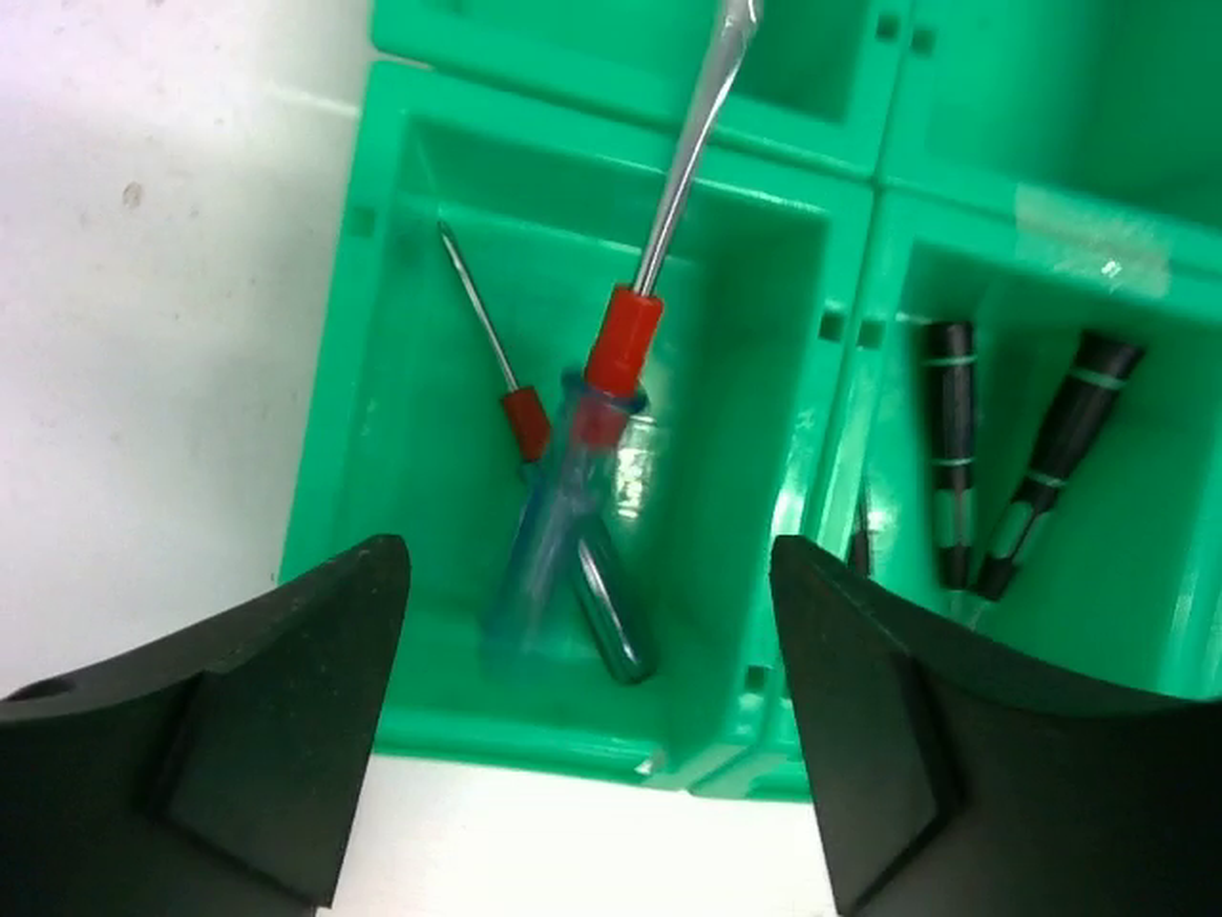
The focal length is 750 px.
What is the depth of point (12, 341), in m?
0.221
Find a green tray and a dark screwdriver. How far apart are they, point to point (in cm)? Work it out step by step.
Green tray: at (545, 190), depth ≈ 20.0 cm
Dark screwdriver: at (1104, 362), depth ≈ 22.6 cm
Difference in the image plane ≈ 17.4 cm
Depth difference = 22.6 − 20.0 = 2.6 cm
Straight-line distance = √(difference in the image plane² + depth difference²) = √(17.4² + 2.6²) = 17.6 cm
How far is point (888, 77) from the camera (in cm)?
17.5
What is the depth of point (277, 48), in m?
0.225
